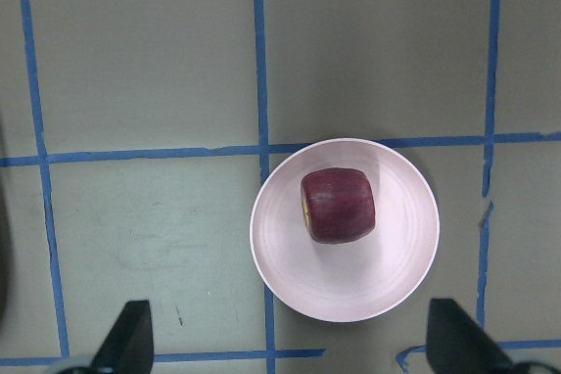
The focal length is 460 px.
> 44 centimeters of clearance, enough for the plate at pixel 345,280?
yes
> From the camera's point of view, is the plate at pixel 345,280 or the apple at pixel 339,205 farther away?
the plate
